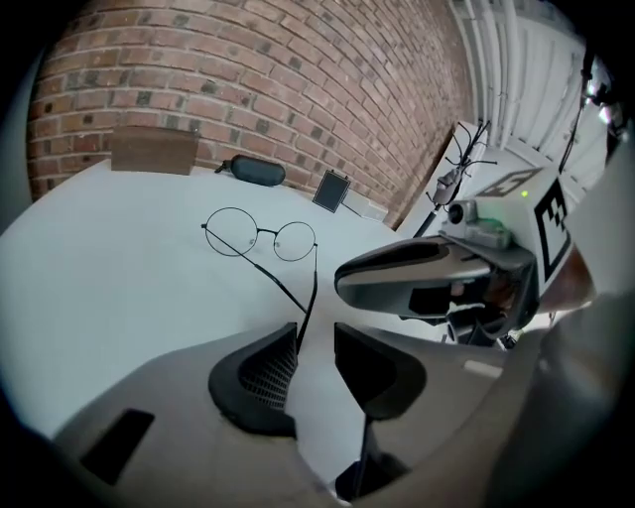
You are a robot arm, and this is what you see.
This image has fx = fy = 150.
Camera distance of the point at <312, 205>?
46.7 cm
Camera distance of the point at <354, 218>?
59.9 cm
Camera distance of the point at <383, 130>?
60.1 cm
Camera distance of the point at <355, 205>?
69.8 cm
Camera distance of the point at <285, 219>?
30.4 cm
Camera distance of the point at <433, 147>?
90.7 cm
